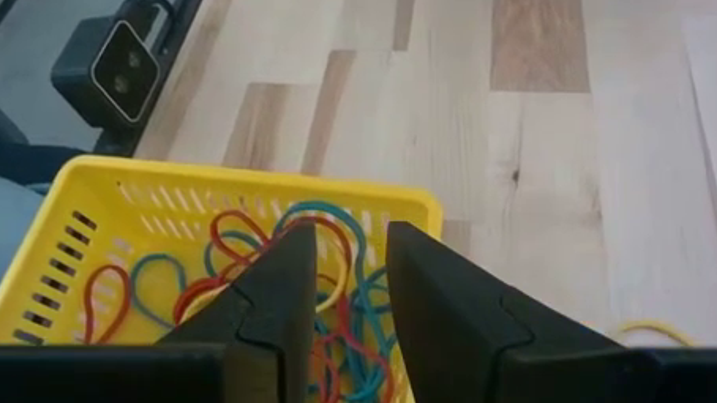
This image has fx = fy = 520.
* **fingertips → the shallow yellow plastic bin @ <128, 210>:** 14.7 centimetres
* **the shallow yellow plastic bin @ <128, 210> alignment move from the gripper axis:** left 8.8 centimetres / down 4.8 centimetres
